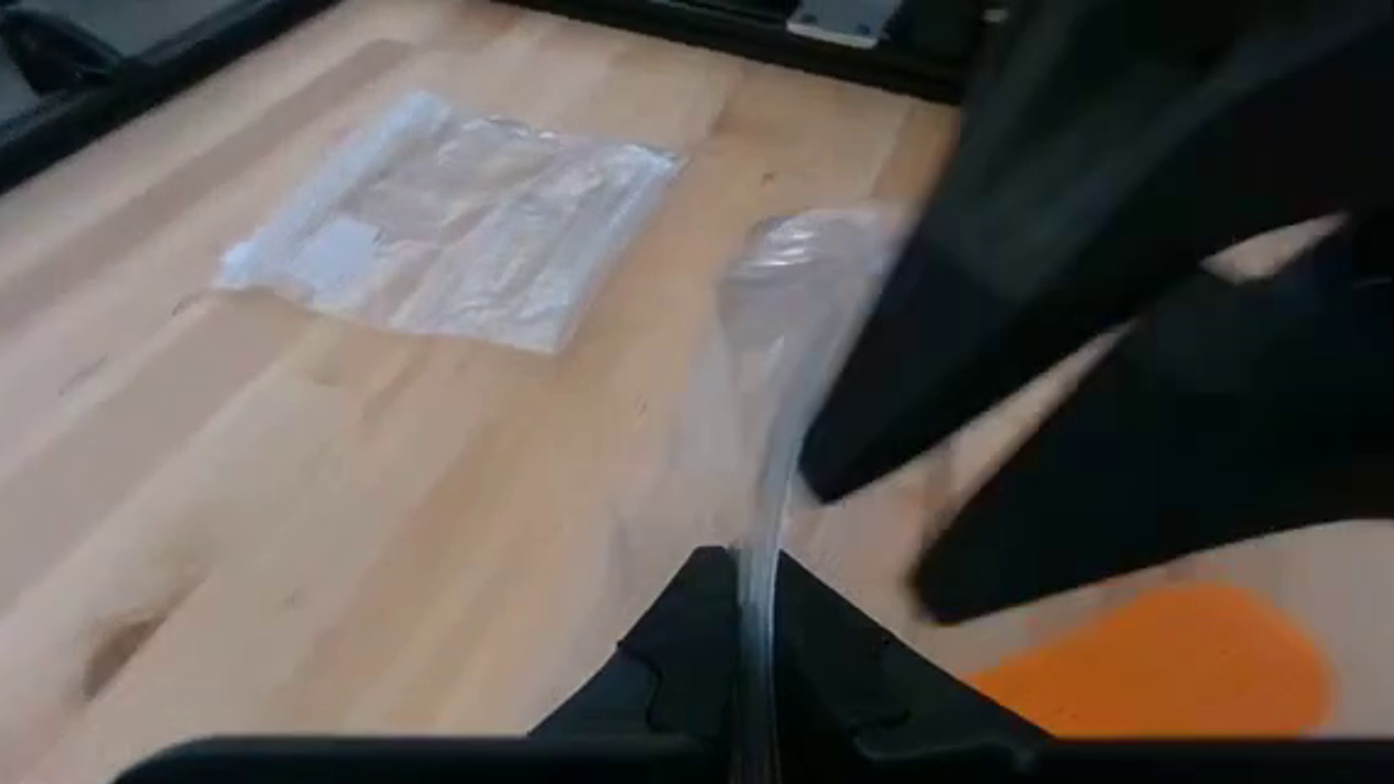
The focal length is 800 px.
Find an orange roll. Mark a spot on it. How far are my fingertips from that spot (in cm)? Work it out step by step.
Where the fingertips would meet: pixel (727, 587), depth ≈ 11.0 cm
Orange roll: pixel (1160, 662), depth ≈ 19.5 cm
Ahead = object depth - fingertip depth = 19.5 - 11.0 = 8.5 cm
Right of the fingertips ≈ 11.5 cm
Down from the fingertips ≈ 3.4 cm
Straight-line distance = √(ahead² + right² + down²) = √(8.5² + 11.5² + 3.4²) = 14.7 cm
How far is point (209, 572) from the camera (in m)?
0.24
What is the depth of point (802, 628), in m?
0.08
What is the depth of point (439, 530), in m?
0.26
